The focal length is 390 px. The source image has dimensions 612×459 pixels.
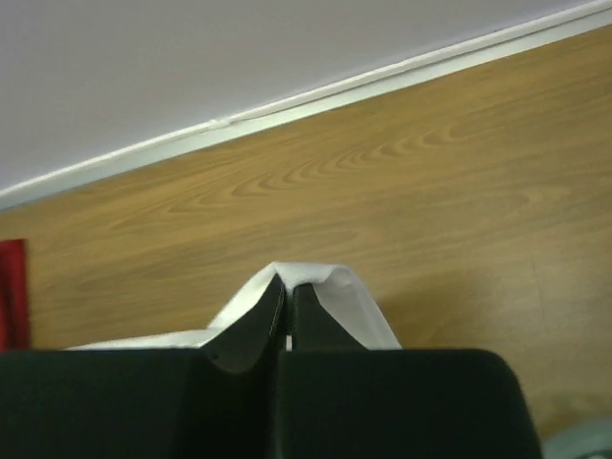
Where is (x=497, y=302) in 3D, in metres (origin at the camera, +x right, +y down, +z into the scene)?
(0.159, 0.060, 0.317)

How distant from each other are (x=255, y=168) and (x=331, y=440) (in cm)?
41.5

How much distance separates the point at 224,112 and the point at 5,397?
1.483 ft

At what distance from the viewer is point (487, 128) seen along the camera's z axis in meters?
0.34

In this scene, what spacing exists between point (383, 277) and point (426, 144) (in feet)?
0.43

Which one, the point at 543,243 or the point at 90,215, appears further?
the point at 90,215

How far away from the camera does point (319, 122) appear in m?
0.41

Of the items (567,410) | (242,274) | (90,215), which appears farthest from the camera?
(90,215)

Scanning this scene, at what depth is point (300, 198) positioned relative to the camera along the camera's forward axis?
40.4 centimetres

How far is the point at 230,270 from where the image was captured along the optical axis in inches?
16.63

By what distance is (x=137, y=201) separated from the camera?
0.49m

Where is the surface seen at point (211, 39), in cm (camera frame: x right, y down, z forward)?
(-8.2, -16.6, 33.6)

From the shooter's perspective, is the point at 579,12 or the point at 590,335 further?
the point at 579,12

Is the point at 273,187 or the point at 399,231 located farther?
the point at 273,187

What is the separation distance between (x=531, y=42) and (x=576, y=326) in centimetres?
24.8

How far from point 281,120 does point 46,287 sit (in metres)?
0.41

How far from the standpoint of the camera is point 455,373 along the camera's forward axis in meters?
0.03

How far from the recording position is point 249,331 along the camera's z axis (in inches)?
3.55

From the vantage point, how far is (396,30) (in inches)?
13.54

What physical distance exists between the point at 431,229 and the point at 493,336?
103 mm

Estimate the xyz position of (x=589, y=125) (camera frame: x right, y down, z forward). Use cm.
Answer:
(23.3, -8.5, 31.2)

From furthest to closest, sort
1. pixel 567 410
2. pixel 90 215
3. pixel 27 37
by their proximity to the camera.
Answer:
pixel 90 215
pixel 27 37
pixel 567 410

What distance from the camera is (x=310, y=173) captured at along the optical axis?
1.325 ft
